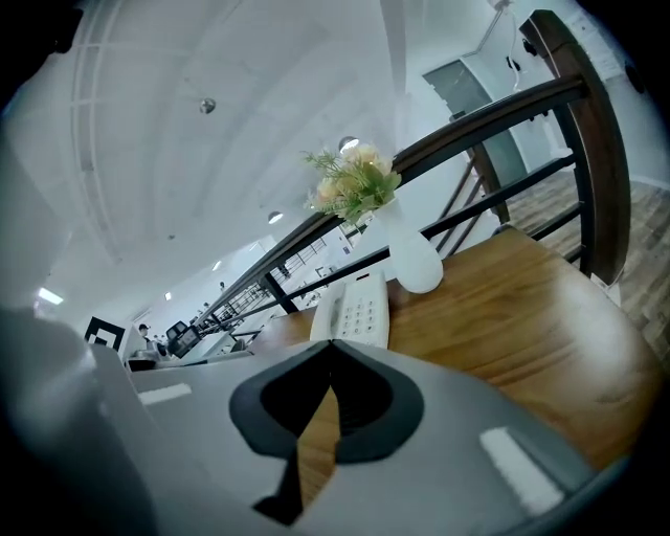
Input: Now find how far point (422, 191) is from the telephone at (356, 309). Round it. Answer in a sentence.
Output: It's about 1.93 m.
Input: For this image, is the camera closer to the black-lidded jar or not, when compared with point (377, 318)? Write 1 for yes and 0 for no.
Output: This image doesn't seem to have a black-lidded jar in it.
